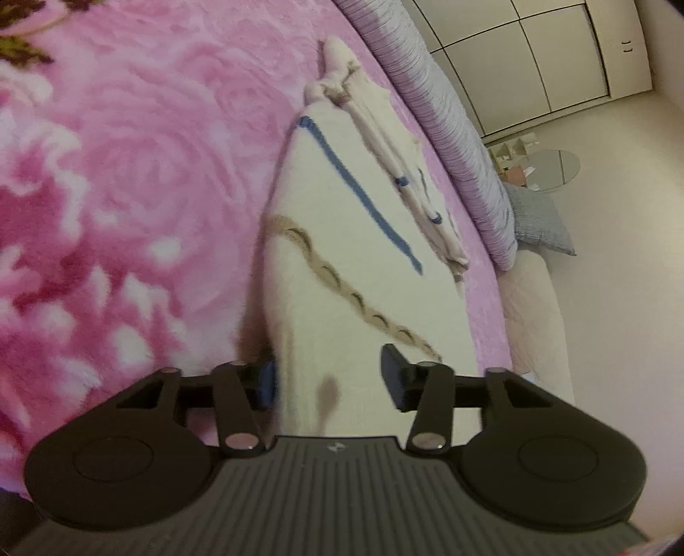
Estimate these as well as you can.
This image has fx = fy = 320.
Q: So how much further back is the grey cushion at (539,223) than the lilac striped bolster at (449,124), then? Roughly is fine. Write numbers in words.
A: Forty centimetres
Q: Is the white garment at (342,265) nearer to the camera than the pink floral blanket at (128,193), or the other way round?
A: The pink floral blanket
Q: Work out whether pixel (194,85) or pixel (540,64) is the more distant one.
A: Pixel (540,64)
